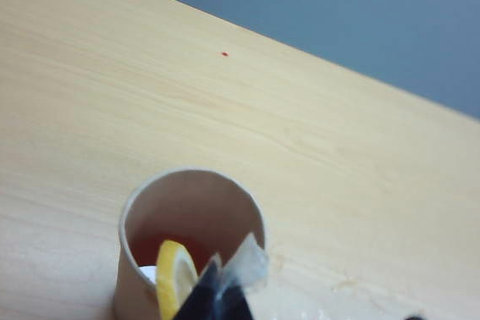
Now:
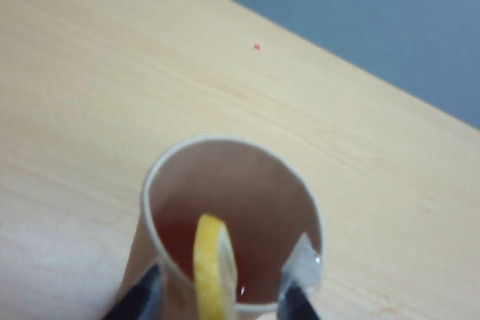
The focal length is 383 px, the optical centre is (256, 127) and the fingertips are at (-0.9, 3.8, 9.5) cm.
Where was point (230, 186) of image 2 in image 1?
[195, 203]
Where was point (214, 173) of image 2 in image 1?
[181, 195]
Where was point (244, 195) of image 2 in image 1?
[207, 208]
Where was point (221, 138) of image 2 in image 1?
[182, 169]
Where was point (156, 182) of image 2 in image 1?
[130, 215]
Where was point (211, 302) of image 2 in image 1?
[169, 307]
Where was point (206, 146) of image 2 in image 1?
[171, 177]
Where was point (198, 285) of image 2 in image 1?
[159, 296]
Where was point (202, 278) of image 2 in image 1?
[162, 291]
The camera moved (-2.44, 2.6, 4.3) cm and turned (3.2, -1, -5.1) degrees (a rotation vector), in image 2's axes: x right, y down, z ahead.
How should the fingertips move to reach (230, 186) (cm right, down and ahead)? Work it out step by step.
Match in image 1: (195, 203)
Lens distortion: small
Corrected for the turn = (195, 203) rotated by (-3.2, 1, 5.1) degrees = (194, 220)
Shift in x = 194 − 230 = -36 px
Pixels from centre = 194 − 256 = -62 px
Depth = (focal length × move right − pixels from centre × move ahead) ÷ shift = (383 × (-2.44) − (-62) × 4.3) ÷ (-36) = (-934.52 − (-266.6)) ÷ (-36) = -667.92 ÷ (-36) = 18.6 cm
Right of the camera = (x − centre x) × depth ÷ focal length = (230 − 256) × 18.6 ÷ 383 = -1.3 cm
Down from the camera = (y − centre y) × depth ÷ focal length = (186 − 127) × 18.6 ÷ 383 = 2.9 cm
Offset = (right, down, depth) − fingertips = (-1.3, 2.9, 18.6) − (-0.9, 3.8, 9.5) = (-0.4, -0.9, 9.1) cm
Between the fingers? no
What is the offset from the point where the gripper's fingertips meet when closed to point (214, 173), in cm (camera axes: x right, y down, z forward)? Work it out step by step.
Match in image 1: (181, 195)
Lens distortion: small
Corrected for the turn = (181, 195) rotated by (-3.2, 1, 5.1) degrees = (180, 210)
Shift in y = 210 − 173 = 37 px
Pixels from centre = 210 − 127 = 83 px
Depth = (focal length × move down − pixels from centre × move ahead) ÷ shift = (383 × 2.6 − 83 × 4.3) ÷ 37 = (995.8 − 356.9) ÷ 37 = 638.9 ÷ 37 = 17.3 cm
Right of the camera = (x − centre x) × depth ÷ focal length = (214 − 256) × 17.3 ÷ 383 = -1.9 cm
Down from the camera = (y − centre y) × depth ÷ focal length = (173 − 127) × 17.3 ÷ 383 = 2.1 cm
Offset = (right, down, depth) − fingertips = (-1.9, 2.1, 17.3) − (-0.9, 3.8, 9.5) = (-1.0, -1.7, 7.8) cm
Between the fingers? no
